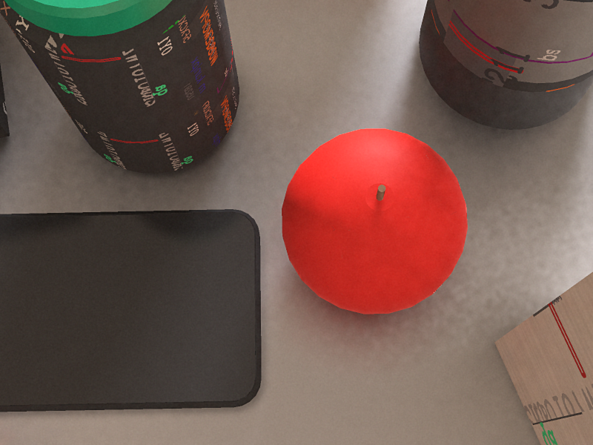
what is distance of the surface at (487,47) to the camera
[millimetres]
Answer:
approximately 333 mm
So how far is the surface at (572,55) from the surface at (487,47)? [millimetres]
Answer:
approximately 29 mm
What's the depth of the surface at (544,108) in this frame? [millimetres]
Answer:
approximately 372 mm
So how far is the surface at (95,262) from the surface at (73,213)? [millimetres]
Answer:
approximately 23 mm
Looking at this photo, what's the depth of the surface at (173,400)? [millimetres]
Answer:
approximately 357 mm
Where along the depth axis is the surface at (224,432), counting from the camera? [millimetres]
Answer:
approximately 362 mm
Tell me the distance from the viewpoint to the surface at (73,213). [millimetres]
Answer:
approximately 377 mm
